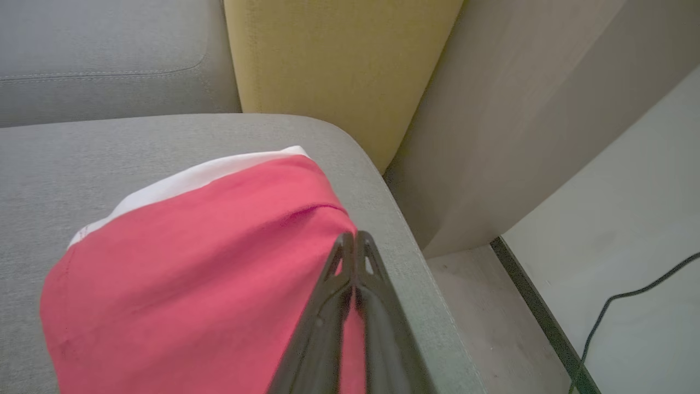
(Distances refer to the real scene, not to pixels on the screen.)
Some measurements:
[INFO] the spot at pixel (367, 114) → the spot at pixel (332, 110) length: 0.062m
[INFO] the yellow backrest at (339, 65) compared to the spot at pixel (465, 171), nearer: the yellow backrest at (339, 65)
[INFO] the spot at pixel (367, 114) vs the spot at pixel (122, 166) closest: the spot at pixel (122, 166)
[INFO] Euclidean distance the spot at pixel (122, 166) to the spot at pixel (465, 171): 0.456m
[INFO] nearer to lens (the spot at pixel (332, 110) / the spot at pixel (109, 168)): the spot at pixel (109, 168)
